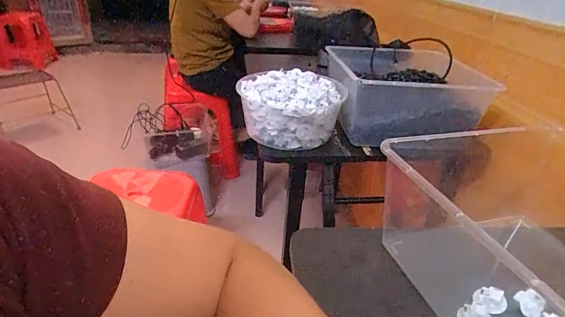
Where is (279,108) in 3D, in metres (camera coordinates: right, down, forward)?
(-0.005, -0.095, 0.697)

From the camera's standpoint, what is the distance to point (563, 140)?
55.1 centimetres

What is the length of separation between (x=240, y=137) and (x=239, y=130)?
48 millimetres

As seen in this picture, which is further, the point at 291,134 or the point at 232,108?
the point at 232,108

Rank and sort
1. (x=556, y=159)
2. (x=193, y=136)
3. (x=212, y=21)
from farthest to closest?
1. (x=212, y=21)
2. (x=193, y=136)
3. (x=556, y=159)

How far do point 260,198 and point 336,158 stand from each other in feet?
4.868

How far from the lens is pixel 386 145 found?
432mm

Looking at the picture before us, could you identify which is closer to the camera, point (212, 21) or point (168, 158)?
point (168, 158)

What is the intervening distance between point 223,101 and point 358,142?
129.5 cm

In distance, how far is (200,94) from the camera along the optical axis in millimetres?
2000

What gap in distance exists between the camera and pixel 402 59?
1.051m

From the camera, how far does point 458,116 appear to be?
0.742m

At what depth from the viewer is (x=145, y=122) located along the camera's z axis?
181.3cm

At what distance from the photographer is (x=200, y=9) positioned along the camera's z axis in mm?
2147

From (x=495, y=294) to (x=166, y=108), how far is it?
1753 millimetres

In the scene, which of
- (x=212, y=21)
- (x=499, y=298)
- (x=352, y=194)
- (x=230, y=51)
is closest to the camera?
(x=499, y=298)

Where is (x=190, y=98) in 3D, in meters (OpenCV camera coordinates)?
(-0.516, -0.337, 2.060)

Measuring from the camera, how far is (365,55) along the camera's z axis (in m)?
1.022

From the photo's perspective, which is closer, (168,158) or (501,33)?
(501,33)

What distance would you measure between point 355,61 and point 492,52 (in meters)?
0.353

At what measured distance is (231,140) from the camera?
2.260m

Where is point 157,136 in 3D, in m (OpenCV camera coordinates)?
(-0.555, -0.096, 1.629)

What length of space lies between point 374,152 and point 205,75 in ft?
5.177
